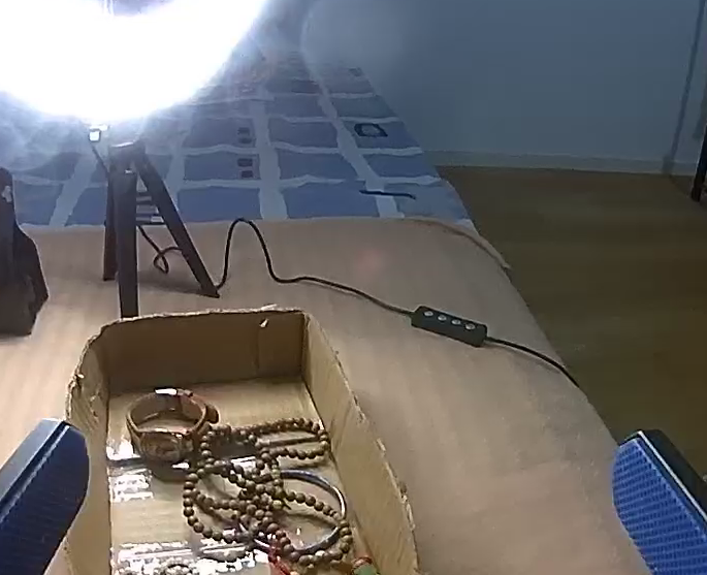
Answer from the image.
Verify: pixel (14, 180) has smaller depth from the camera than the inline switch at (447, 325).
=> no
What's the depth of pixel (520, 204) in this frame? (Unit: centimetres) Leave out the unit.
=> 174.4
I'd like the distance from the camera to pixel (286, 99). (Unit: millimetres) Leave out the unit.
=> 1341
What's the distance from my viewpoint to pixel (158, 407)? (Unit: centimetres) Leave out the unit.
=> 44.8
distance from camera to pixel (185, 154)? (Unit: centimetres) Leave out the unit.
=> 101.4
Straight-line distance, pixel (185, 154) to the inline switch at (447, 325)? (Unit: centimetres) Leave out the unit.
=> 62.2
